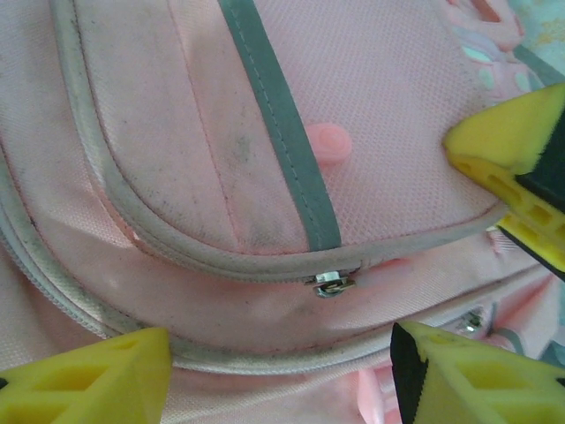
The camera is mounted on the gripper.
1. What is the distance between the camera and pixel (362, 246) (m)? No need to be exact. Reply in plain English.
Depth: 0.10 m.
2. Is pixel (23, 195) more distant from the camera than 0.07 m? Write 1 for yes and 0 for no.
1
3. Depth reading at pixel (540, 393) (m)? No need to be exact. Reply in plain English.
Its depth is about 0.06 m.
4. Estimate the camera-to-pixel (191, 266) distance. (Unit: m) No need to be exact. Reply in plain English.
The depth is 0.09 m.
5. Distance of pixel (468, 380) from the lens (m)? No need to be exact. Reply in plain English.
I'd estimate 0.06 m.
